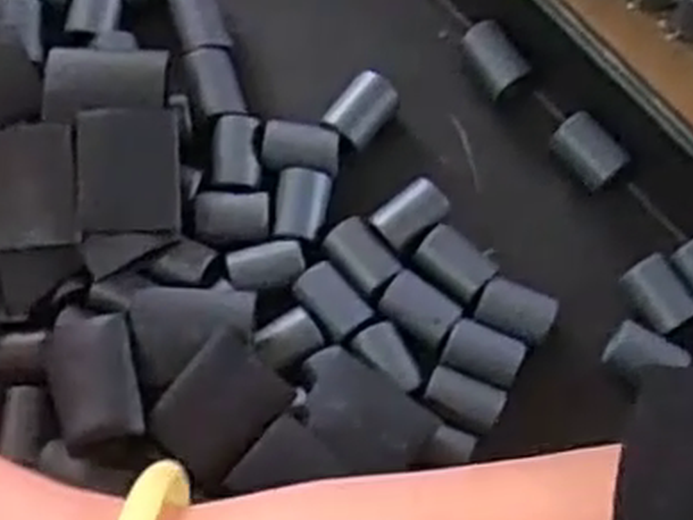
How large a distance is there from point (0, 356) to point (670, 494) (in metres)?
0.173

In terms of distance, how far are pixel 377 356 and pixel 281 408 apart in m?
0.029

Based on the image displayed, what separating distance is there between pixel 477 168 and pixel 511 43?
0.116ft

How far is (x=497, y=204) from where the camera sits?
31.7 centimetres

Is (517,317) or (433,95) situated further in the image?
(433,95)

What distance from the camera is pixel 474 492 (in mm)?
212

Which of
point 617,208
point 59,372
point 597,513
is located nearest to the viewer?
point 597,513

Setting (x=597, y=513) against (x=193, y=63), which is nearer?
(x=597, y=513)

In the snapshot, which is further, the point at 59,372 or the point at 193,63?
the point at 193,63

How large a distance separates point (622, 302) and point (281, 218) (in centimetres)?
9.6

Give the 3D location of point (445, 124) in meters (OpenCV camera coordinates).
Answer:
(0.028, -0.038, 0.321)

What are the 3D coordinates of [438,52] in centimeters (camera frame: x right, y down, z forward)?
(2.6, -5.9, 32.5)

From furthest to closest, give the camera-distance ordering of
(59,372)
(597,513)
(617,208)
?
(617,208) > (59,372) > (597,513)

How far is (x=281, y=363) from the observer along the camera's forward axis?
288mm

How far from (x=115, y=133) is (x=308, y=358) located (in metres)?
0.076

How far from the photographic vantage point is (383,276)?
11.62 inches

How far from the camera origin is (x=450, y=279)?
0.969 ft

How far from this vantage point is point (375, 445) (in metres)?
0.273

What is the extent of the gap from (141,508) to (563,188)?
0.161 metres

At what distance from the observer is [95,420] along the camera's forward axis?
10.85 inches

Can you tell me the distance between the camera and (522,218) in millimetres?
315

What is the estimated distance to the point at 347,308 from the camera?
0.293 m

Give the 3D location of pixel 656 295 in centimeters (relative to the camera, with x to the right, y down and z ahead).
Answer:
(8.3, 0.9, 29.6)
